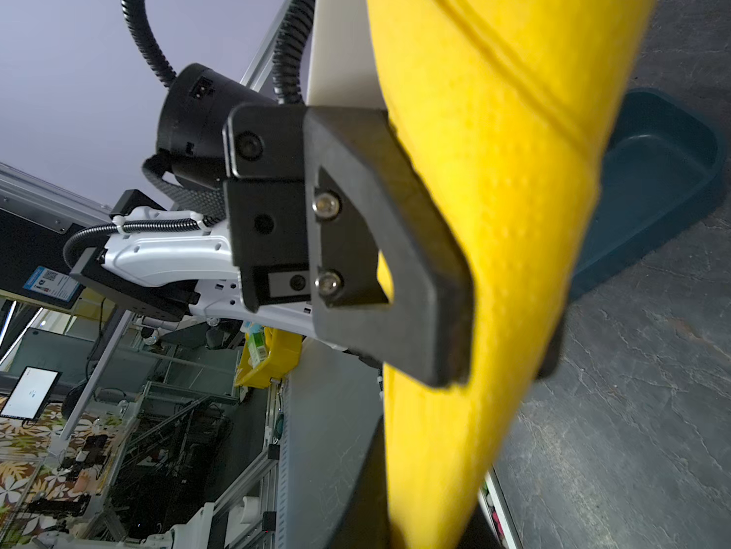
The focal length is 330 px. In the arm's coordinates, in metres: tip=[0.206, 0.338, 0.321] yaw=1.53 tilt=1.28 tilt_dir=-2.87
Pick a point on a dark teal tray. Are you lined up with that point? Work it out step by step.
Dark teal tray: pixel (665, 154)
Where the gripper would land if lowered vertically: (688, 487)
Offset right in the image ≈ 0.112 m (as if seen from straight overhead; perspective puts the point's pixel left of the landing spot)
Offset up in the image ≈ 0.289 m
Image right, in the arm's axes = (cos(yaw), sin(yaw)) = (cos(1.53), sin(1.53)) = (0.041, 0.999)
Image up, in the arm's axes = (-sin(yaw), cos(yaw)) = (-0.999, 0.041)
Move = offset right × image right + offset up × image up = 0.112 × (0.041, 0.999) + 0.289 × (-0.999, 0.041) = (-0.284, 0.124) m
Goal = tip + move = (0.206, 0.338) + (-0.284, 0.124) = (-0.078, 0.462) m
Length of the move = √((-0.284)² + 0.124²) = 0.310 m
Lined up (within 0.02 m)? 0.310 ≥ 0.02, so no
